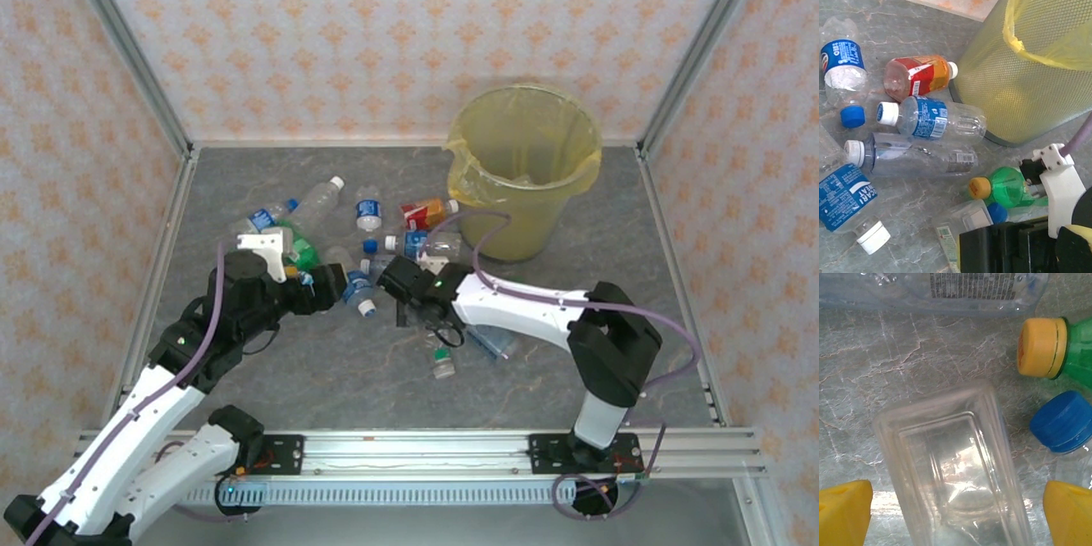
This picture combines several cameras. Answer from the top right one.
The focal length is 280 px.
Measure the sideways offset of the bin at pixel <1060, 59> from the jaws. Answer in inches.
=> Right by 6.5 in.
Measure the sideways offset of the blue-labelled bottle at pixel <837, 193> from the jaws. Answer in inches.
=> Left by 3.1 in.
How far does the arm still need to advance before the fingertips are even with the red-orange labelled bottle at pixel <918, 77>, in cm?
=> 33.1 cm.
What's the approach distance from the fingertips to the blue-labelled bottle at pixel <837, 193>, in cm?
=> 14.9 cm.
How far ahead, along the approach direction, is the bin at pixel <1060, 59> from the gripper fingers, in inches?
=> 10.4 in.
